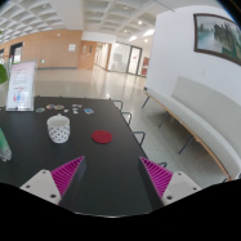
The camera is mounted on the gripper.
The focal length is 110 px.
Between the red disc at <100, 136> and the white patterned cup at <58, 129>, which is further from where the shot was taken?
The red disc is more distant.
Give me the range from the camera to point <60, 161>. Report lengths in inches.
12.5 inches from the camera.
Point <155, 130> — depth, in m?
The depth is 1.421 meters.
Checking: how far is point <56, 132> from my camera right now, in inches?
Looks like 14.0 inches.
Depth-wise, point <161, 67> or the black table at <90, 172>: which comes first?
It looks like the black table at <90, 172> is nearer.
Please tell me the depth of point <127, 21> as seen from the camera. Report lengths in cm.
356.7 centimeters, roughly.
